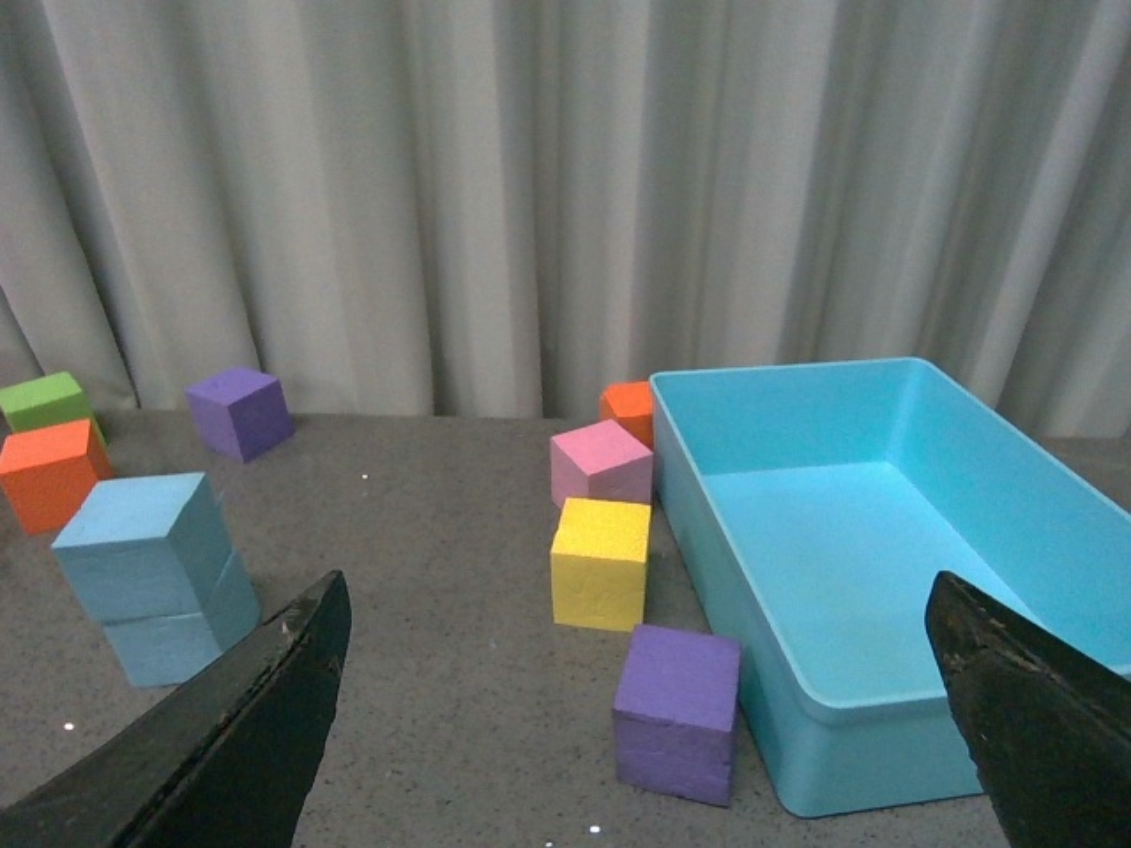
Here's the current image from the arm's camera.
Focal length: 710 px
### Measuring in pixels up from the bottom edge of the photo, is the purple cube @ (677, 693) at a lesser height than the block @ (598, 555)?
yes

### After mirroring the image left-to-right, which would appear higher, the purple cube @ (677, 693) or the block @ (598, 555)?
the block

